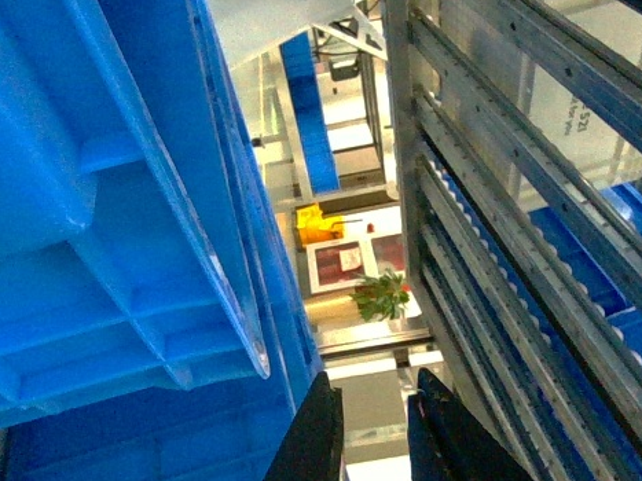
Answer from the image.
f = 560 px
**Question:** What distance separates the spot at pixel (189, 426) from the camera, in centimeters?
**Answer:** 29.4 cm

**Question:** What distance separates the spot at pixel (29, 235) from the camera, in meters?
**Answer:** 0.109 m

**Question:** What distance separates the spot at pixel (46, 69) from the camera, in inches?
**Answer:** 4.0 in

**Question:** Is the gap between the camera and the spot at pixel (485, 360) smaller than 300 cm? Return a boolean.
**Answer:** true

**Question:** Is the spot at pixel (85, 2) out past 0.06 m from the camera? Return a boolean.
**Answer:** true

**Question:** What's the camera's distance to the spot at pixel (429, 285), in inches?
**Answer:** 53.5 in

